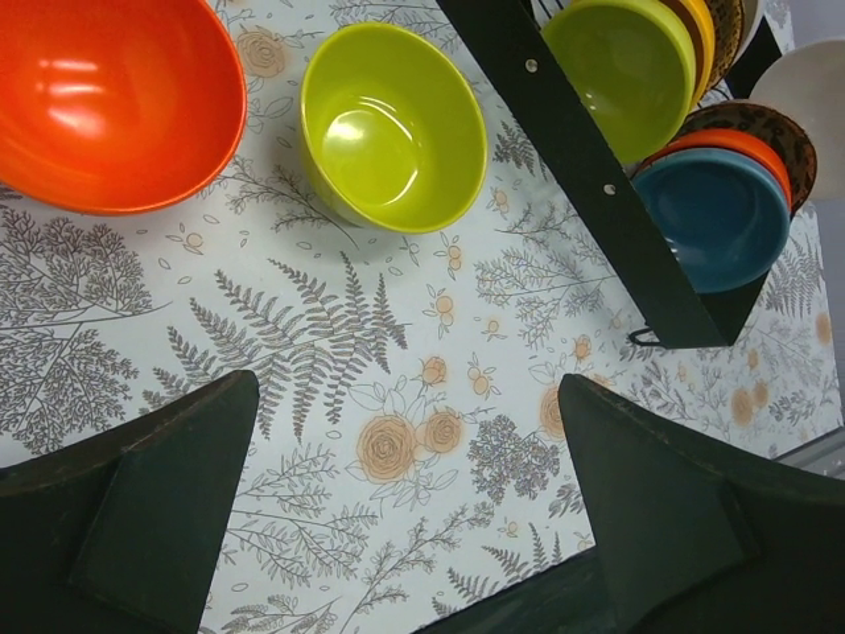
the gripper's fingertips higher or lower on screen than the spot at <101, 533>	Higher
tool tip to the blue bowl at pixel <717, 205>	33.8 centimetres
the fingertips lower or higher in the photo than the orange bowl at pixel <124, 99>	Lower
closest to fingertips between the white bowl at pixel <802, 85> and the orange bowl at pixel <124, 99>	The orange bowl
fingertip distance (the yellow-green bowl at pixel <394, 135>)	21.3 centimetres
